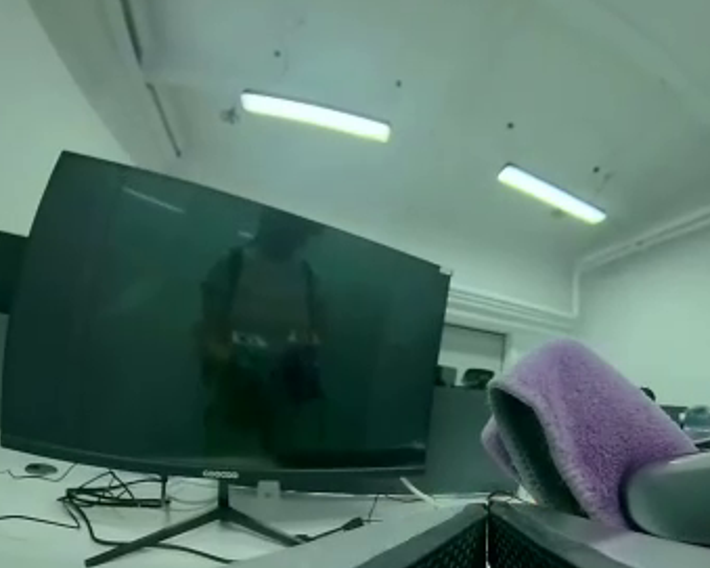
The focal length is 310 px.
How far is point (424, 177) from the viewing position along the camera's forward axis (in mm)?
3677

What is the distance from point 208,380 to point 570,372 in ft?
1.371

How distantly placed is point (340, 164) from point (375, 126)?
54.93 inches

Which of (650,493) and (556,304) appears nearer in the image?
(650,493)

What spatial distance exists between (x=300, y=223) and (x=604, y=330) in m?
3.905

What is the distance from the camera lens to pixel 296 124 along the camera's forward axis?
3445 mm

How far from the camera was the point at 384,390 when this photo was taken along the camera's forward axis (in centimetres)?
47.2

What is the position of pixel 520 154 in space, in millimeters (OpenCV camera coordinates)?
(1575, -1411, 2916)

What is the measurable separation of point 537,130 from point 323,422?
3.216 m

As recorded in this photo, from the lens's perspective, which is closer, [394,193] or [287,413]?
[287,413]

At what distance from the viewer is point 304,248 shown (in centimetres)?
47.3

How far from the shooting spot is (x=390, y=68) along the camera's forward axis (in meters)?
2.599

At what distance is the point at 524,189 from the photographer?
8.449ft

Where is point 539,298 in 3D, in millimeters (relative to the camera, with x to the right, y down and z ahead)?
(2303, 123, 3578)

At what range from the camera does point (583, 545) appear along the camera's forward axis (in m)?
0.047

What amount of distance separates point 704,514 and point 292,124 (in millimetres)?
3912

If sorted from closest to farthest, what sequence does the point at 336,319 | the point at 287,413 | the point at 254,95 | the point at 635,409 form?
1. the point at 635,409
2. the point at 287,413
3. the point at 336,319
4. the point at 254,95

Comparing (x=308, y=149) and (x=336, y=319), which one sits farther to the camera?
(x=308, y=149)

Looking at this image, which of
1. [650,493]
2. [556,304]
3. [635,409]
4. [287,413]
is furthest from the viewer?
[556,304]

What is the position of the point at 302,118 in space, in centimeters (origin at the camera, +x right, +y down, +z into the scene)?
(-46.9, -131.1, 260.7)

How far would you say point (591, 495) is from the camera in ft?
0.225

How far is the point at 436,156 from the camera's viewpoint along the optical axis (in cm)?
333.8

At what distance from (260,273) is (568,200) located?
2.979 metres
